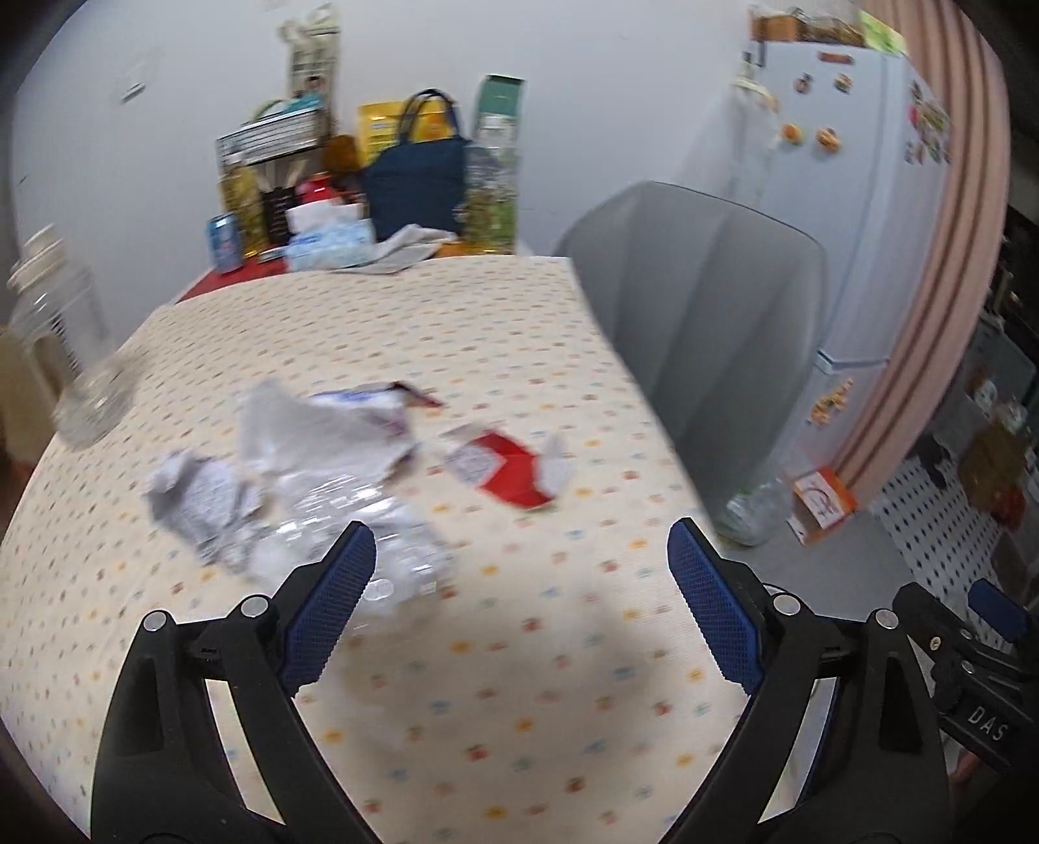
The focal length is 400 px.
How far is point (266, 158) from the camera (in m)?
0.609
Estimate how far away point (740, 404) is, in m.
0.494
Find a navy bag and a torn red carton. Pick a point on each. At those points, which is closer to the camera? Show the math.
Navy bag: pixel (416, 183), depth ≈ 57.8 cm
Torn red carton: pixel (488, 461), depth ≈ 26.5 cm
Comparison: 26.5 < 57.8
Closer to the camera: torn red carton
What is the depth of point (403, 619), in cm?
17.8
